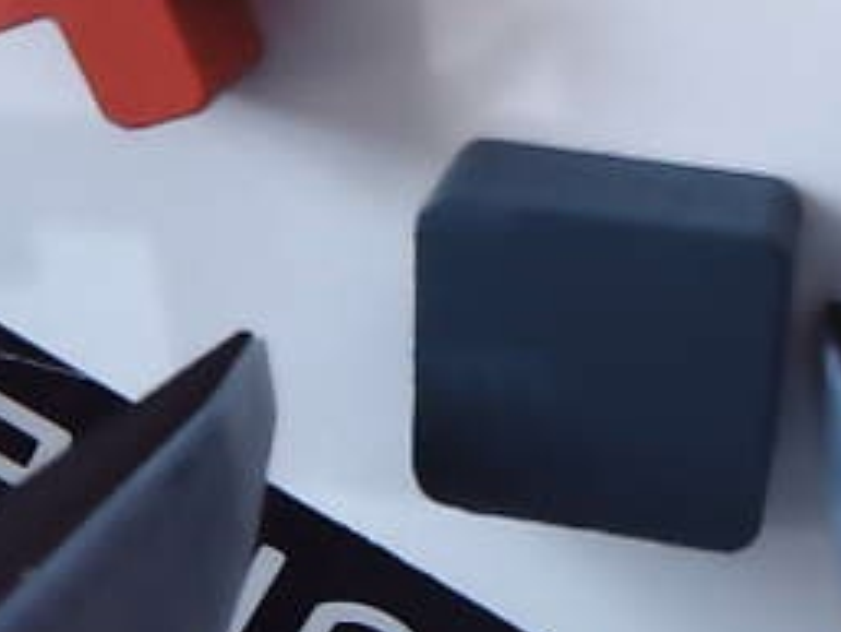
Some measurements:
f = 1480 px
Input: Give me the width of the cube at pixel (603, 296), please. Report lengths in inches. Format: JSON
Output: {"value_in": 1.2}
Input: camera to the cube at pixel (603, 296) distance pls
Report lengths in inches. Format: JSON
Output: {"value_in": 4.7}
